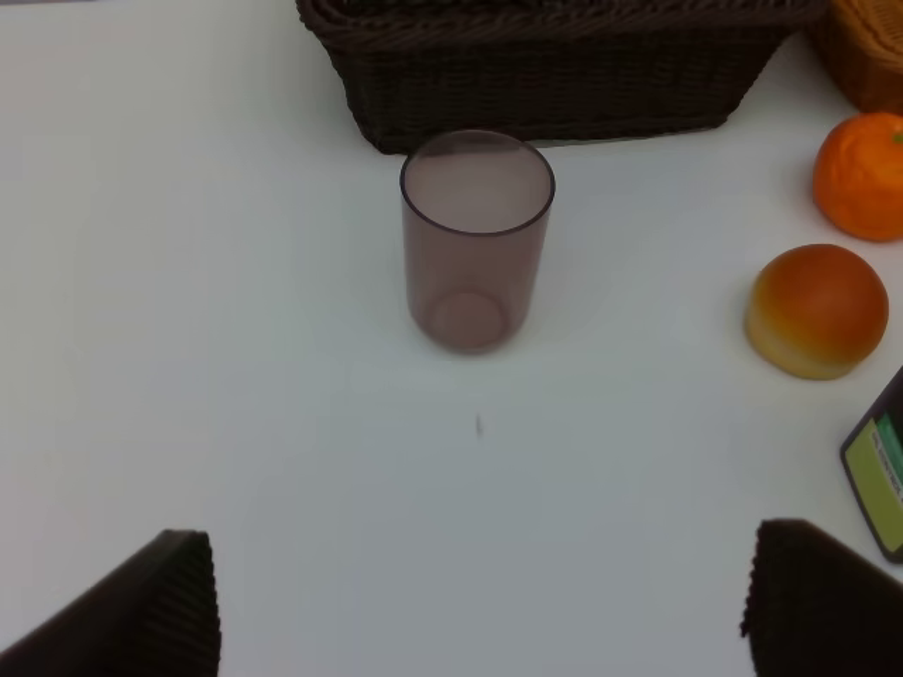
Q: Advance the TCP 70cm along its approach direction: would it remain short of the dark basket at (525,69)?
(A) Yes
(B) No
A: (B)
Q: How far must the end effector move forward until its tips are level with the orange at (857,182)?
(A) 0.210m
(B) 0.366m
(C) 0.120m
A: (B)
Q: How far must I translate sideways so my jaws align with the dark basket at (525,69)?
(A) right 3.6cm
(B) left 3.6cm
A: (A)
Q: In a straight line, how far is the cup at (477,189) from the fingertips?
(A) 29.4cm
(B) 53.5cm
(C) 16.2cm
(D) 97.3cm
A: (A)
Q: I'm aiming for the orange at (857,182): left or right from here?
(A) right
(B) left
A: (A)
